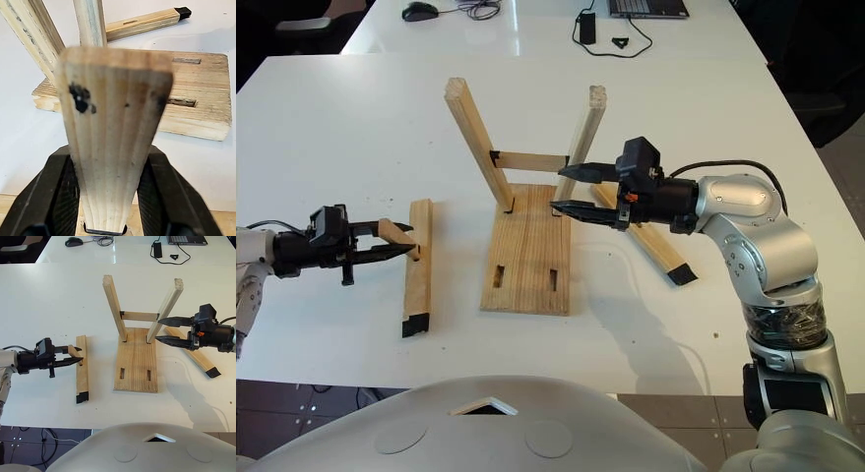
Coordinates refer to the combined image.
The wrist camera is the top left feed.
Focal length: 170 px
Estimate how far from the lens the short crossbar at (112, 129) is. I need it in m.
0.055

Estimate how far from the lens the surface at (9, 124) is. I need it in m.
0.205

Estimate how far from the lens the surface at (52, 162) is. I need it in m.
0.068

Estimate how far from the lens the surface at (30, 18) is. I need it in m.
0.144

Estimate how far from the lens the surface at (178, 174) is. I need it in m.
0.066

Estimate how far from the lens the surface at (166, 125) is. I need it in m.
0.190

